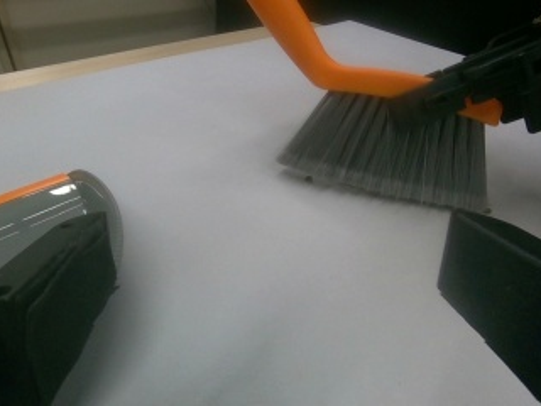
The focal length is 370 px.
Q1. distance from the bristles at pixel (x=389, y=153) to point (x=428, y=149)? No need to be exact.
A1. Approx. 25 mm

Q2. Determine whether the bristles at pixel (x=389, y=153) or point (x=54, y=366) is closer to the camera.
A2. Point (x=54, y=366)

Q3. Point (x=371, y=46) vs point (x=460, y=235), which is nearer the lens?
A3. Point (x=460, y=235)

Q4. distance from camera to point (x=202, y=175)? No need to be exact.
A4. Approx. 263 mm

Q5. Could you figure out which of point (x=213, y=102) and point (x=428, y=149) is farther away?
A5. Point (x=213, y=102)

Q6. Camera-to-point (x=308, y=296) range? No need to be exact.
A6. Approx. 194 mm

Q7. What's the straight distance from point (x=308, y=296) over to point (x=213, y=102)? No need to be exact.
A7. Approx. 231 mm

